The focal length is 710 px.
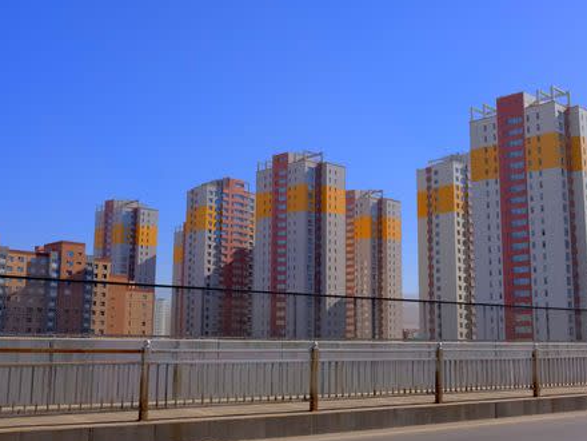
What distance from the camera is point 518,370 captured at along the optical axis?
17.9m

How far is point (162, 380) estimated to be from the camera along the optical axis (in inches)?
512

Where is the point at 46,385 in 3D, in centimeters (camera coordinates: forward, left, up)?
(1160, 398, -265)

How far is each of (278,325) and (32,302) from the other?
7928mm

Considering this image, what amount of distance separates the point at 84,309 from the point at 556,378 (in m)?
11.9

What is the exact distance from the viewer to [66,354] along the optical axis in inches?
479

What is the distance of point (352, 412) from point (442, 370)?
3.36m

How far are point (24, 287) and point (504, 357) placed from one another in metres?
11.0

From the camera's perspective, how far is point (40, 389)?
37.8ft

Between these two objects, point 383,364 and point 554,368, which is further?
point 554,368

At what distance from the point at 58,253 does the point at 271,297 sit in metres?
36.1

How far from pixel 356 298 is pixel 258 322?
3.06m

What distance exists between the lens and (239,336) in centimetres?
2015

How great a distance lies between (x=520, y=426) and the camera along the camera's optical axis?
1294cm

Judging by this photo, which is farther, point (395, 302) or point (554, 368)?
point (395, 302)

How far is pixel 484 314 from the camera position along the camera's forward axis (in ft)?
87.2

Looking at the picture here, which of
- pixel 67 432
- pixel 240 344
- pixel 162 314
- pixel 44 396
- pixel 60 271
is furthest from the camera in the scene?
pixel 60 271

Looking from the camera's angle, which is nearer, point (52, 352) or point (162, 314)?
point (52, 352)

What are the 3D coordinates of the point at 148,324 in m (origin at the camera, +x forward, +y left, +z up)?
(17.65, 3.56, -2.55)

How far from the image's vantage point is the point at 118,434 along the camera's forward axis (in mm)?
10021

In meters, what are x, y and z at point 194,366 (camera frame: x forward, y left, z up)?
(13.22, 1.83, -2.70)

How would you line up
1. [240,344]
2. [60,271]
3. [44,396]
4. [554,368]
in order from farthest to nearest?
[60,271]
[554,368]
[240,344]
[44,396]

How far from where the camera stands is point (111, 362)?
1095 cm
